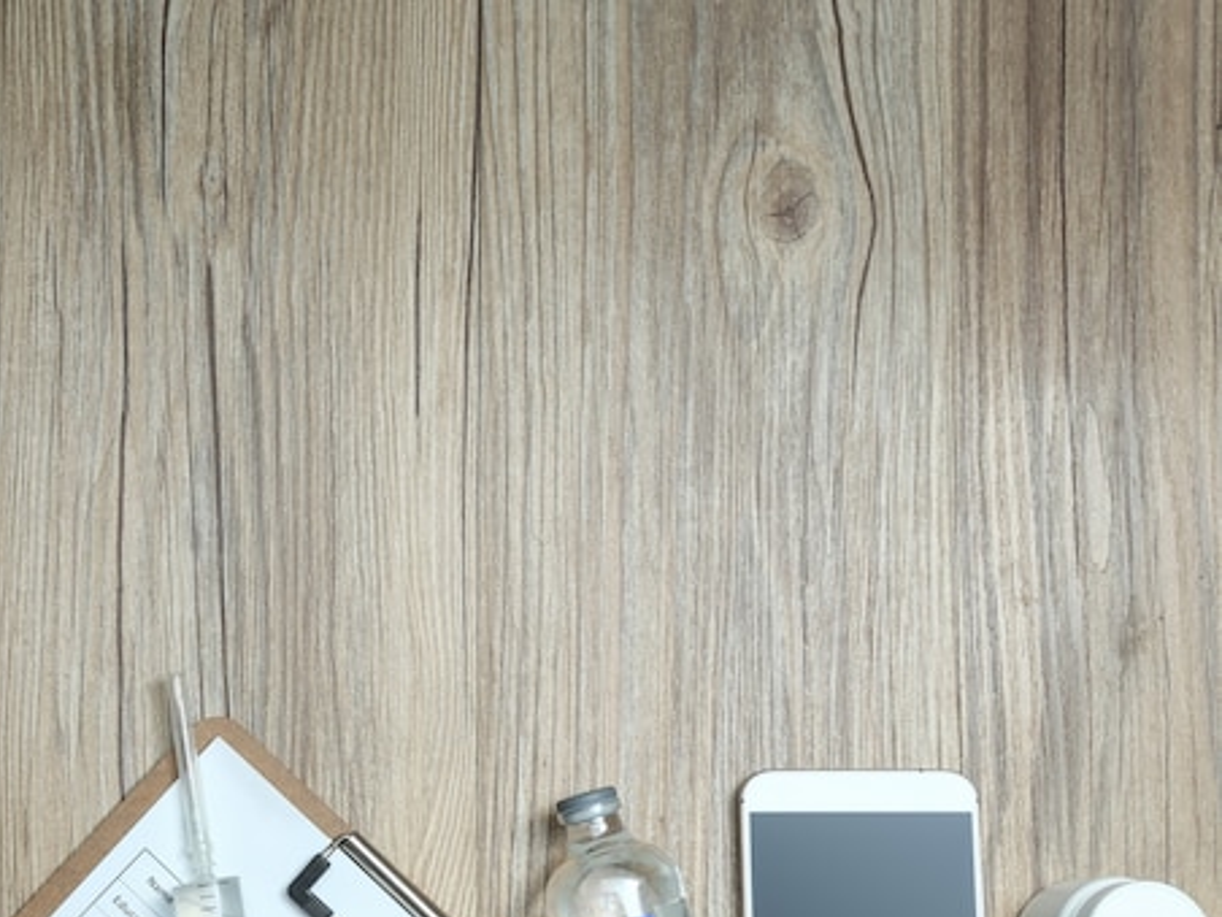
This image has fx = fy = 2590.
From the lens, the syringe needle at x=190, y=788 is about 76.6 centimeters away.
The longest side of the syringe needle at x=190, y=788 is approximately 6.1 centimeters.
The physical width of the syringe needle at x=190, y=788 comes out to 0.6 centimeters.
